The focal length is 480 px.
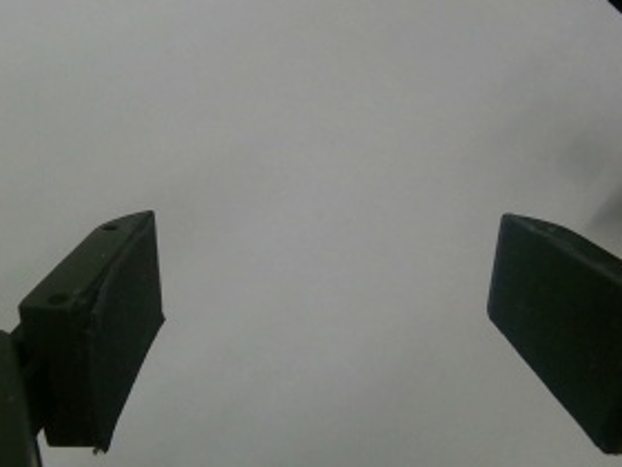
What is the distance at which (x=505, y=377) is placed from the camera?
24.7cm

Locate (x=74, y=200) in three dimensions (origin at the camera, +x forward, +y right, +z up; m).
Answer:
(0.203, -0.104, 0.014)

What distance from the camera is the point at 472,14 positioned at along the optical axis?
369mm

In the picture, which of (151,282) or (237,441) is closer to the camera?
(151,282)

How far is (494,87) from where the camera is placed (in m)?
0.34

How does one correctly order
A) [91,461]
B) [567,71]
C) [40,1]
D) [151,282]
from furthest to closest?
1. [567,71]
2. [40,1]
3. [91,461]
4. [151,282]

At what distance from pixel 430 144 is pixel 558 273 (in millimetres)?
218

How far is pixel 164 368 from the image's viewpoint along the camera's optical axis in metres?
0.19

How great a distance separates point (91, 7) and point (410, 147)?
0.630 feet

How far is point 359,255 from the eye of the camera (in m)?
0.24

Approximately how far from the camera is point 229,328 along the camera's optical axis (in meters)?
0.20

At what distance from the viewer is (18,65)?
0.715 feet

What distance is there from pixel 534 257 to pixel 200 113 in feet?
0.63

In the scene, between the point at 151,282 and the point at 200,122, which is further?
the point at 200,122

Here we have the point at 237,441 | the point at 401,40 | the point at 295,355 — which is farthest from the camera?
the point at 401,40

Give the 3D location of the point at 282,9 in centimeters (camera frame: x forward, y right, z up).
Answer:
(29.7, -1.8, 13.8)

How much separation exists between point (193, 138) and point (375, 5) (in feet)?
0.58

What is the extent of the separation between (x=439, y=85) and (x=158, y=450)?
0.27m

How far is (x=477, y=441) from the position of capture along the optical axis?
0.23m

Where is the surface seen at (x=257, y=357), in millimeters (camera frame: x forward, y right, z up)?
(204, -23, -53)

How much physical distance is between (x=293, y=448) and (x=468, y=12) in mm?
331

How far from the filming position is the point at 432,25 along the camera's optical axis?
346 mm
